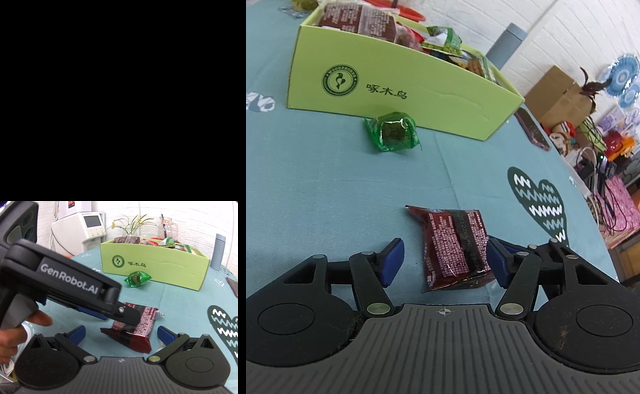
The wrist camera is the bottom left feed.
Input: how wide is the green-wrapped snack at pixel (137,279), more than 9 centimeters?
A) No B) Yes
Output: A
Input: If I'm looking through this camera, how far away is the light green box at pixel (156,266)?
A) 5.3 centimeters B) 2.4 centimeters C) 11.5 centimeters D) 25.1 centimeters
Output: D
Input: Let me know the depth of the packet at pixel (134,333).
A) 12.8 centimeters B) 4.1 centimeters C) 22.6 centimeters D) 7.2 centimeters
Output: A
Input: depth from camera for the green-wrapped snack at pixel (137,279)
A) 15.3 centimeters B) 24.0 centimeters
Output: B
Input: Give an estimate of the distance between the packet at pixel (134,333) and the light green box at pixel (156,266).
A) 56.0 centimeters B) 32.2 centimeters C) 10.7 centimeters D) 18.6 centimeters
Output: D
